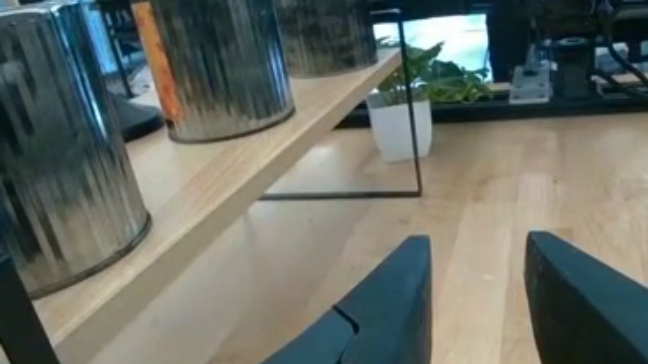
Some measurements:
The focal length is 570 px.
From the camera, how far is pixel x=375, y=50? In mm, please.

around 466 mm

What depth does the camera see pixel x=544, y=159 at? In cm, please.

around 57.7 cm

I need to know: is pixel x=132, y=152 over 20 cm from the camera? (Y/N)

Y

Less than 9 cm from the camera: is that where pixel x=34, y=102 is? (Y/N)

N

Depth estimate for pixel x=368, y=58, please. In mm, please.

around 452 mm

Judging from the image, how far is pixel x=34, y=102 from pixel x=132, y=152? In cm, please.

around 15.8 cm

